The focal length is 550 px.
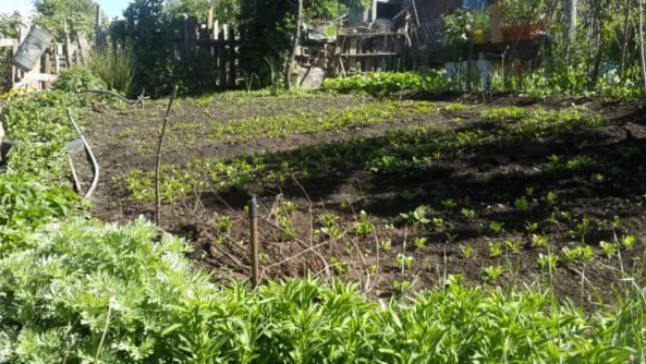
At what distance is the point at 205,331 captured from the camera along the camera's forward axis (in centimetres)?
173

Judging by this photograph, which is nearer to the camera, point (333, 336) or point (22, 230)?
point (333, 336)

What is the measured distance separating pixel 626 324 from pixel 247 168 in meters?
3.82

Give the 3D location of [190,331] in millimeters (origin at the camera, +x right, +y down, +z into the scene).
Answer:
(-424, 476, 1768)

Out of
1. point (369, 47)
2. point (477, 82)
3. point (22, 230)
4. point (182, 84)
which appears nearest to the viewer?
point (22, 230)

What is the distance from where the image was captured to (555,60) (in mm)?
9082

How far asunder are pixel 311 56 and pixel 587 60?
866 centimetres

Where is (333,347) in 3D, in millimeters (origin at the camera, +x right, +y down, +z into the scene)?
(32, 490, 1662)

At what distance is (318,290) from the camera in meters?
1.88

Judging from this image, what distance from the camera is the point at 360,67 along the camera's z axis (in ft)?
54.2

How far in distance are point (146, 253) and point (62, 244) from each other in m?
0.34

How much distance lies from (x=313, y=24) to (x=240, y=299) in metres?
14.6

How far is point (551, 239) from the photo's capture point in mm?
3249

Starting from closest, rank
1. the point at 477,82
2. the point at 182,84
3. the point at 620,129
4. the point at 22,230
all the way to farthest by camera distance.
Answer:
the point at 22,230, the point at 620,129, the point at 477,82, the point at 182,84

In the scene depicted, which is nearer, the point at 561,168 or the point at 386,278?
the point at 386,278

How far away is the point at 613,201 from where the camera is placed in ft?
12.0

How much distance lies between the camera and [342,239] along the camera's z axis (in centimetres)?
349

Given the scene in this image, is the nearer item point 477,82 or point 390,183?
point 390,183

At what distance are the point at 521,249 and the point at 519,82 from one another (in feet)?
21.0

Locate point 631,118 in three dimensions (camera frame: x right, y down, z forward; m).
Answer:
(3.31, -0.69, 6.00)

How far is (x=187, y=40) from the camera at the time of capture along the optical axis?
1508 cm

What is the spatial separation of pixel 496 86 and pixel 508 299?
7400 mm

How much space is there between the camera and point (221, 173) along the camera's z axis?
16.8ft
